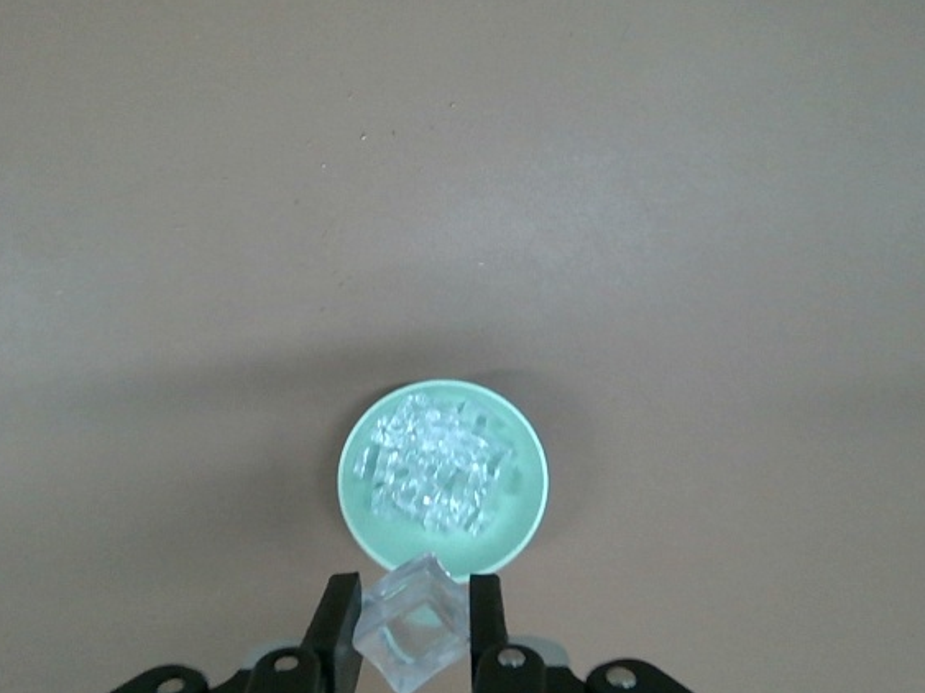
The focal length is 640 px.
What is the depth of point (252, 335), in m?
0.445
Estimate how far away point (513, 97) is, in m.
0.426
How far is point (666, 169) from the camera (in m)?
0.433
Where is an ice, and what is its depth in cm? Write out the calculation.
Position in the image: (413, 624)
Endpoints: (381, 580), (448, 666)
Size in the image = √((448 − 381)² + (666 − 580)²) = 109 px
Actual size ≈ 2.8 cm
Depth = focal length × actual size ÷ size in the image = 640 × 2.8 ÷ 109 = 16.4 cm
